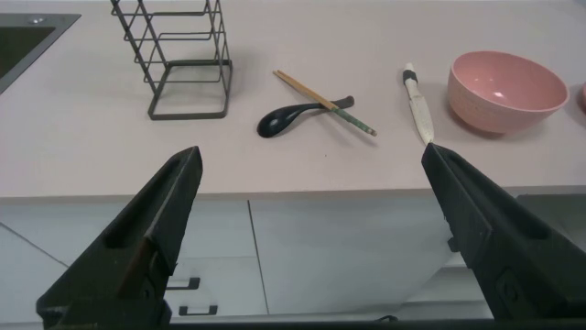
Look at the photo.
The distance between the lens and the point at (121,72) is 53.4 centimeters.
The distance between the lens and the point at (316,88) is 52.1 centimeters.
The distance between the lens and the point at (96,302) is 6.5 centimeters.
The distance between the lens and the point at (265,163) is 39.8 centimeters.
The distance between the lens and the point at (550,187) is 40.1 centimeters.
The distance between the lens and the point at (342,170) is 39.5 centimeters.
